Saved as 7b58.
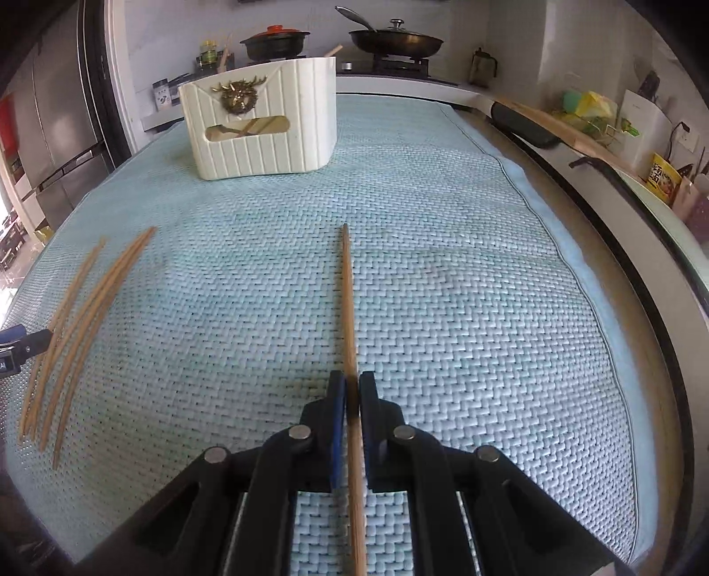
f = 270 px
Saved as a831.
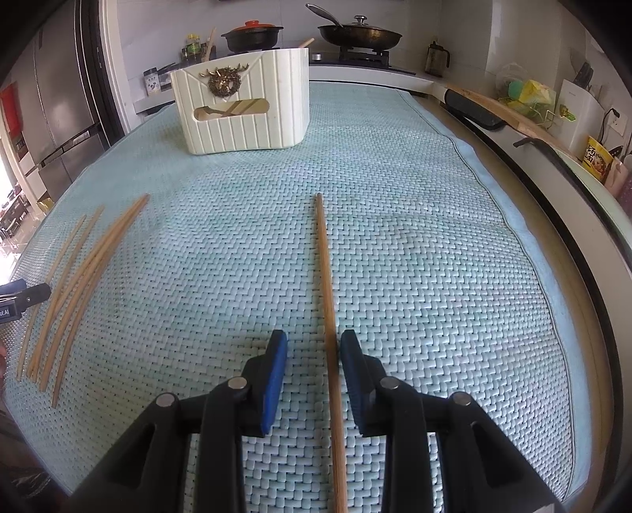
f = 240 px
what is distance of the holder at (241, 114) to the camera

approximately 22.6 cm

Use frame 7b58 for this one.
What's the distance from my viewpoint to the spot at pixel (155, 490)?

approximately 8.7 cm

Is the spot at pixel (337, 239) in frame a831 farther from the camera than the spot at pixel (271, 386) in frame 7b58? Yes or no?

yes

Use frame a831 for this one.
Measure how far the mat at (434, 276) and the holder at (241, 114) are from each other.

approximately 25.8 cm

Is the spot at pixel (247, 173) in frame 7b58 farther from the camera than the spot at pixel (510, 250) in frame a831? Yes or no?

yes

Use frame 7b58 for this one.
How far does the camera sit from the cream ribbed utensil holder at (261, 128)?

approximately 21.8 cm

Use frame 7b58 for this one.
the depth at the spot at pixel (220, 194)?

approximately 24.0 cm

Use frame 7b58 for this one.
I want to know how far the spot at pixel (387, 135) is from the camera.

approximately 34.4 cm

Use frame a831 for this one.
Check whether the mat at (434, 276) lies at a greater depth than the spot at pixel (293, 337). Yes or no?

yes

